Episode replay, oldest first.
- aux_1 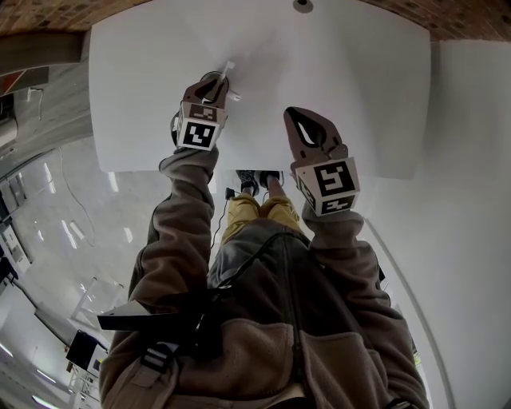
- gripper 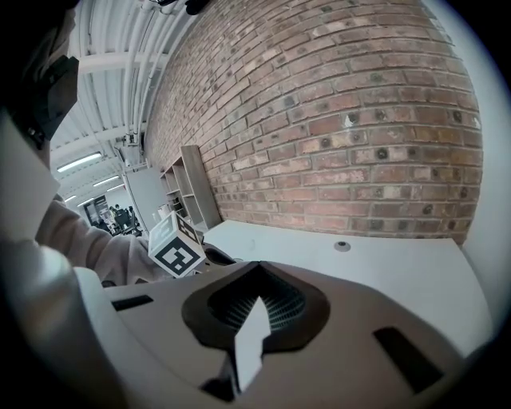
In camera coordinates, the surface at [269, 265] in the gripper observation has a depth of 95 mm.
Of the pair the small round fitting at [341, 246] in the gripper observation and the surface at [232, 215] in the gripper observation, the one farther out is the surface at [232, 215] in the gripper observation.
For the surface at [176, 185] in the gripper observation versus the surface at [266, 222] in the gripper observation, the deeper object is the surface at [176, 185] in the gripper observation.
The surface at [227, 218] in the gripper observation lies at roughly 862 mm from the camera.
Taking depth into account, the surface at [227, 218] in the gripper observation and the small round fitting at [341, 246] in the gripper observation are 718 mm apart.
